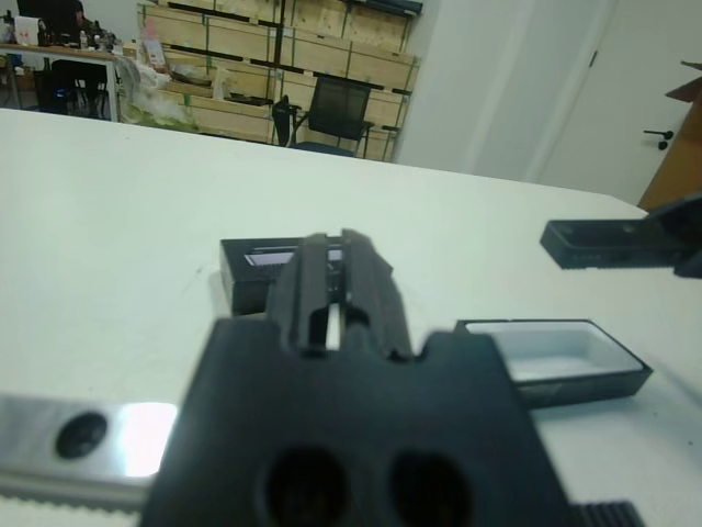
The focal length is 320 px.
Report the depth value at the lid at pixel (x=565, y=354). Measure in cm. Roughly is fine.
21

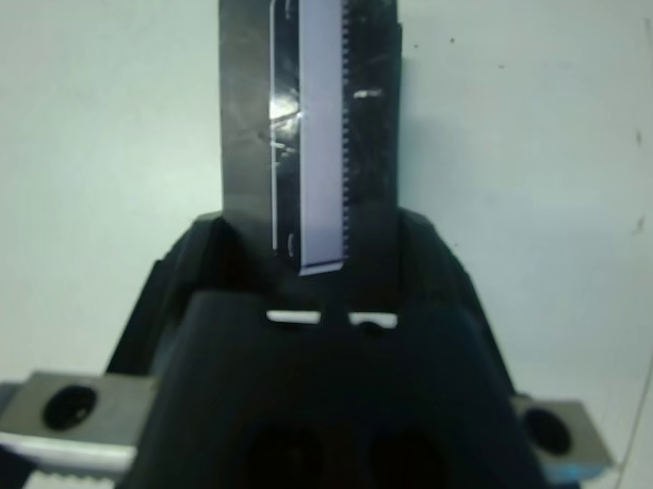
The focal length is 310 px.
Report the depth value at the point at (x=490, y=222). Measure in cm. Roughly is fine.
18

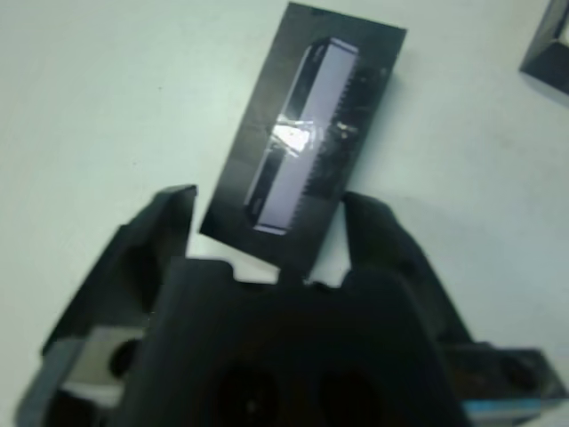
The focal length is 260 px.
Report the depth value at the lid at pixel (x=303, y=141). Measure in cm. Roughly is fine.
11

